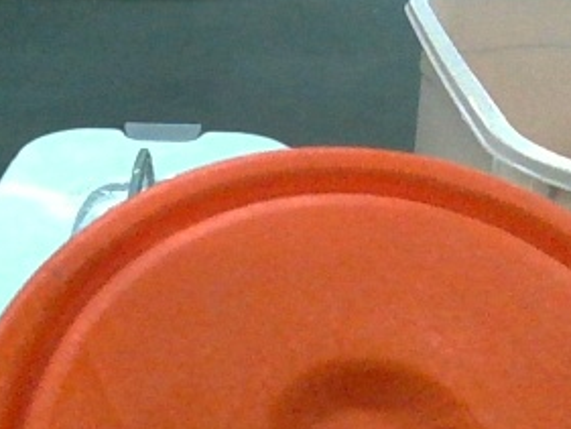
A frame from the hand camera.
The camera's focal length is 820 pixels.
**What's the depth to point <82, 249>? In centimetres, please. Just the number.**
7.6

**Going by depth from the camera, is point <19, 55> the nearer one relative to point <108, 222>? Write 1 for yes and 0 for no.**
0

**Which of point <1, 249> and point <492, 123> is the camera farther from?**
point <1, 249>

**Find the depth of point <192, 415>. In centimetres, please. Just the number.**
7.5

